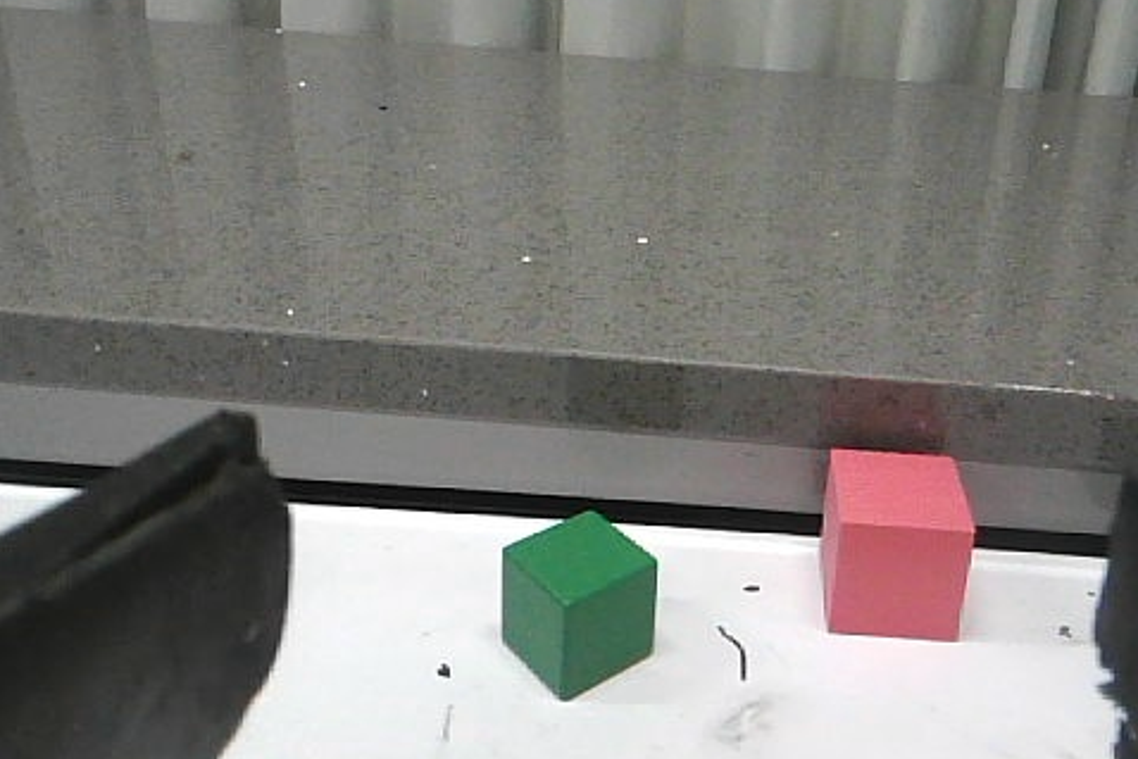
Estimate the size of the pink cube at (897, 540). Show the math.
True size ≈ 8.0 cm
Edge pixels: (891, 633), (904, 455)
Apparent size = sqrt((904 - 891)^2 + (633 - 455)^2) = 178 px
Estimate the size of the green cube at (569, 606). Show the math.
True size ≈ 7.5 cm
Edge pixels: (504, 639), (655, 564)
Apparent size = sqrt((655 - 504)^2 + (639 - 564)^2) = 169 px
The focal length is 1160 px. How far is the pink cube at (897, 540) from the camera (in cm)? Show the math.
Distance = focal length * true size / apparent size = 1160 * 8.0 / 178 = 52.1 cm
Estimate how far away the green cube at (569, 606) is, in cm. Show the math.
Distance = focal length * true size / apparent size = 1160 * 7.5 / 169 = 51.5 cm
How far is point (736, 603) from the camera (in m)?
0.544
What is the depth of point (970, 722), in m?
0.485
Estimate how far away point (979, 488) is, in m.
0.585
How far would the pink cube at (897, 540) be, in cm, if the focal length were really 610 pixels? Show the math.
Distance = focal length * true size / apparent size = 610 * 8.0 / 178 = 27.4 cm
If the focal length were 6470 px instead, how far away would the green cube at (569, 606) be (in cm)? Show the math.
Distance = focal length * true size / apparent size = 6470 * 7.5 / 169 = 287.1 cm
